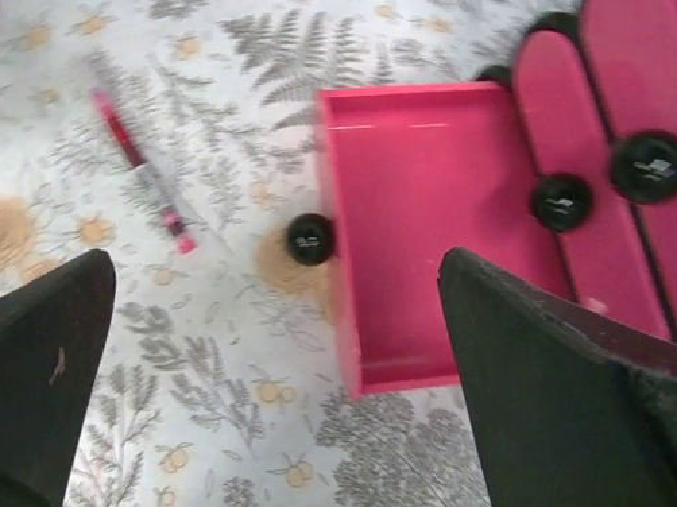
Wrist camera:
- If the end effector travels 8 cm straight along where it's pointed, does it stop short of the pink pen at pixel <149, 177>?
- Yes.
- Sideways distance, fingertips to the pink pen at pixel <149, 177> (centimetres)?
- Left: 7.6 cm.
